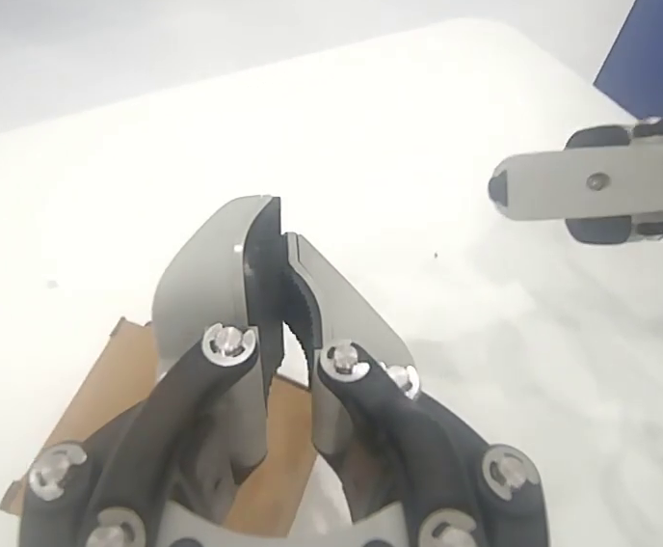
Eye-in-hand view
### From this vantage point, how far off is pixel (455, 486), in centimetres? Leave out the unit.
7.0

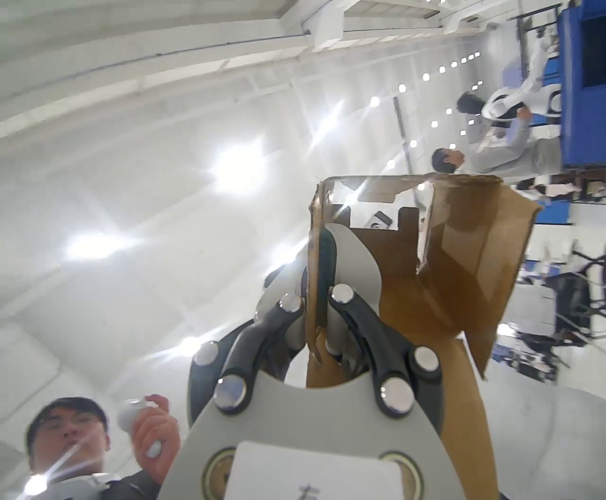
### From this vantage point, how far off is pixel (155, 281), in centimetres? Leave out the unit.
324.1

